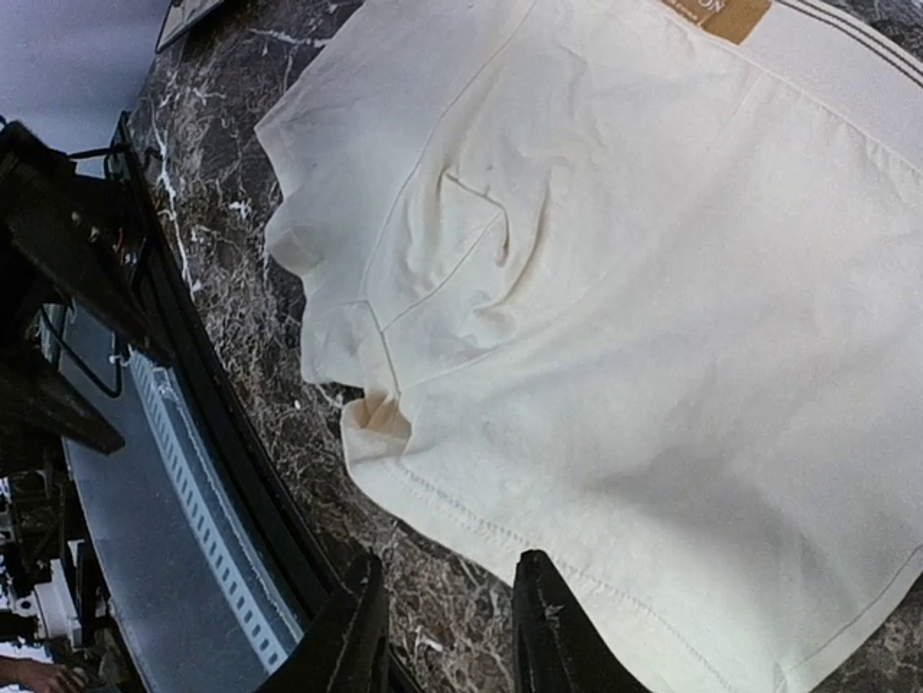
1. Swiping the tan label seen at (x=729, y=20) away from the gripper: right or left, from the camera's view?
right
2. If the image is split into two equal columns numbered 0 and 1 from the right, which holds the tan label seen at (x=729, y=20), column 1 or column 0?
column 0
